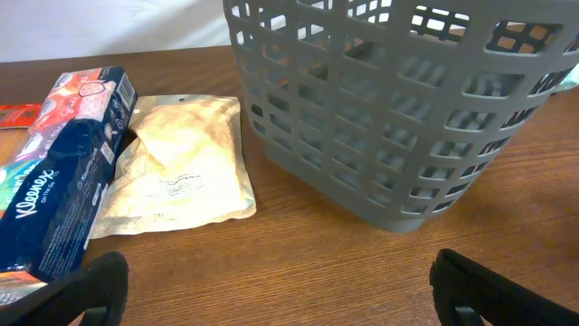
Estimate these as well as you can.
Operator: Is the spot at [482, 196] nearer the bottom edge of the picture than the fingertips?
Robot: No.
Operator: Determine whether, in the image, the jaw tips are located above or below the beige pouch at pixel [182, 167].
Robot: Below.
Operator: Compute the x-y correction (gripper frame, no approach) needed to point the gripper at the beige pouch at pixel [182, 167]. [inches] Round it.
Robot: Left 4 in / down 3 in.
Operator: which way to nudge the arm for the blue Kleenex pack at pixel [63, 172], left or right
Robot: Left.
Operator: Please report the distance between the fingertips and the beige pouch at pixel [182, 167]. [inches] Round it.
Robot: 10 in.
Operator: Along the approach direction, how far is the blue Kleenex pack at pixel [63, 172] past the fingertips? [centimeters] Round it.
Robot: 14 cm.
